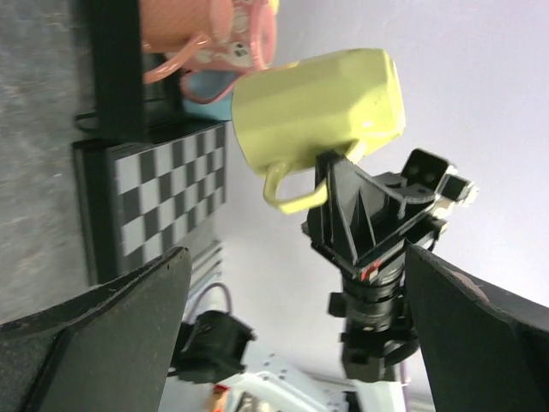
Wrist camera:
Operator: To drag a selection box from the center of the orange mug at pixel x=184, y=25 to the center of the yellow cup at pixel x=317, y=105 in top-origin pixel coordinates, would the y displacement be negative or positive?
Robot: Positive
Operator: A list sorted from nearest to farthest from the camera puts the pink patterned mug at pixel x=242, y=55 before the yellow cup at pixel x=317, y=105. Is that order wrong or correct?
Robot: Wrong
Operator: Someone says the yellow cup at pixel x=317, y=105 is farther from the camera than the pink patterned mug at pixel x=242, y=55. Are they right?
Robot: No
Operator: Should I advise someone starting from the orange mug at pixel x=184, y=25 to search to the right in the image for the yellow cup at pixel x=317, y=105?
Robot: Yes
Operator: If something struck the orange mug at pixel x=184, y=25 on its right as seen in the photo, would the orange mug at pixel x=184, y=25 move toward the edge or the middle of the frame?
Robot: The edge
